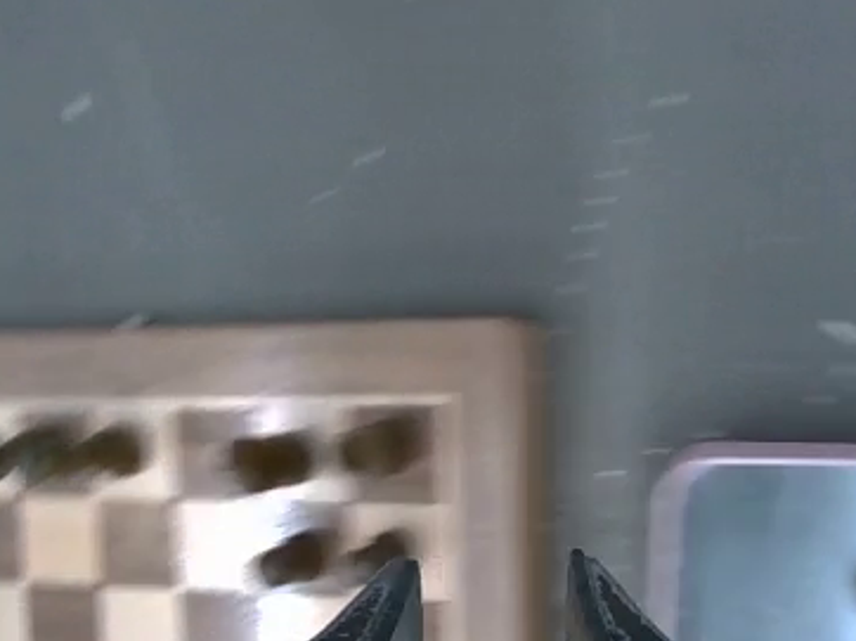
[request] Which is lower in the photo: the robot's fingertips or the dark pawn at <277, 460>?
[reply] the robot's fingertips
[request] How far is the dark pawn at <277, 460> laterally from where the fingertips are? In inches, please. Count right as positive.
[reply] -2.6
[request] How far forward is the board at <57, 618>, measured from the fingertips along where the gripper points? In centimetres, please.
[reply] 7.9
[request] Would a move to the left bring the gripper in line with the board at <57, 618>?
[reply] yes
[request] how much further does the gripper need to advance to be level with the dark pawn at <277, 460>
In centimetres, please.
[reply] 8.9
